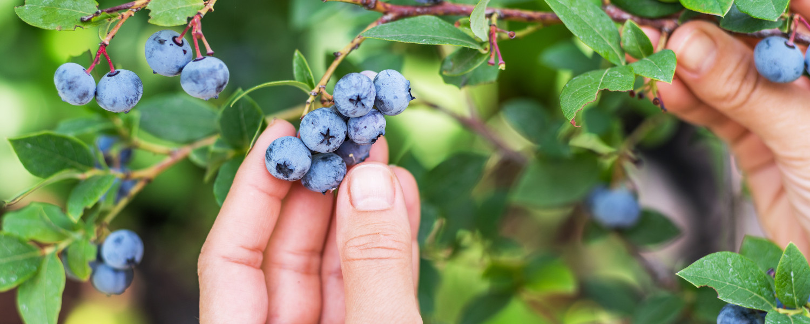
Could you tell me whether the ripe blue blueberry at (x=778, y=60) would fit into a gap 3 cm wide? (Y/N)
Y

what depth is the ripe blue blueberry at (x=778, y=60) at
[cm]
16.5 cm

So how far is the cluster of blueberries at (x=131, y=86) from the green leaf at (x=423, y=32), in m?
0.073 m

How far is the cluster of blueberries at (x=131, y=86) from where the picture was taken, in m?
0.152 m

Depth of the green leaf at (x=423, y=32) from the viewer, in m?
0.155 m

